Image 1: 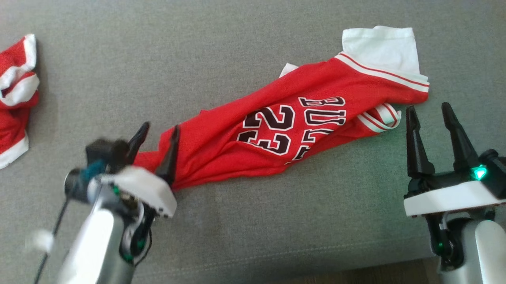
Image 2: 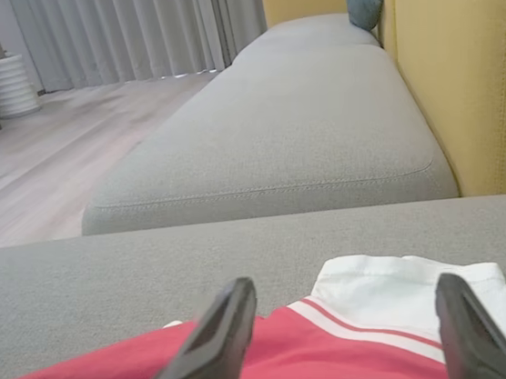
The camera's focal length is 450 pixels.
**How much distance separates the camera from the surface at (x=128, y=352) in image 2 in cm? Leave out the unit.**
26.4

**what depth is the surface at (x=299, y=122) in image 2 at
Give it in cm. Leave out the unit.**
77.6

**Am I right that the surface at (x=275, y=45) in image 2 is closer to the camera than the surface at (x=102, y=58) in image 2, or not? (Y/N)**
Y.

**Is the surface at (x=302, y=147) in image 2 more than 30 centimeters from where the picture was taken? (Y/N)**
Y.

